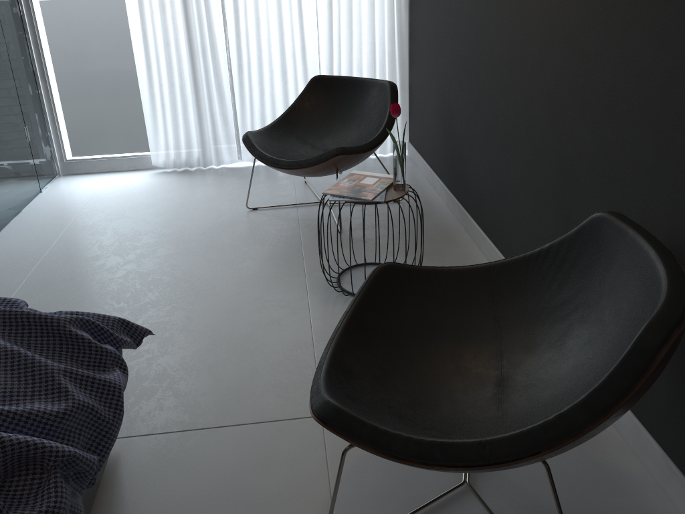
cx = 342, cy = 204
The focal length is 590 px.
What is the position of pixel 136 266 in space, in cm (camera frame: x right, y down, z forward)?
(-99, 30, 284)

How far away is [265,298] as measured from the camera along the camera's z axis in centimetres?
251

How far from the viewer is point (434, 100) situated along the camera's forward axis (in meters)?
3.53

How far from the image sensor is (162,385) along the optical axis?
6.56ft

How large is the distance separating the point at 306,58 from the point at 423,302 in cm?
266

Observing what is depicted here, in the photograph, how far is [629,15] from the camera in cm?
153

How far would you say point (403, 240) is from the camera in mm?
2992

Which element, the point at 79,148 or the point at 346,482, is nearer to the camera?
the point at 346,482

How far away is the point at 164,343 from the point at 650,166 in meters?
1.74

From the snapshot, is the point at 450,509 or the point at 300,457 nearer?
the point at 450,509

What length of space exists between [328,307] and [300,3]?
2262mm

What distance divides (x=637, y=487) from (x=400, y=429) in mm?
746

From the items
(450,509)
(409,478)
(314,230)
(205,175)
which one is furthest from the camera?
(205,175)

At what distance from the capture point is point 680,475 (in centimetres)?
145

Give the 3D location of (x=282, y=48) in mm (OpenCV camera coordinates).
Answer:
(-401, -1042, 3955)

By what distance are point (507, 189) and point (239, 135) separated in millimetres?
2258

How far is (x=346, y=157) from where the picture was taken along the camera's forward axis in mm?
2968

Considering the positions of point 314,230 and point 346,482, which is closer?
point 346,482

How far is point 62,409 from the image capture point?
1126 millimetres

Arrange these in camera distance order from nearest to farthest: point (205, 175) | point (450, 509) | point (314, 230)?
1. point (450, 509)
2. point (314, 230)
3. point (205, 175)

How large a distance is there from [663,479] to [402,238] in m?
1.67

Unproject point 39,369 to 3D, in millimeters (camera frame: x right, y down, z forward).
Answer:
(-602, 327, 1173)

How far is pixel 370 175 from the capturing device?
257cm
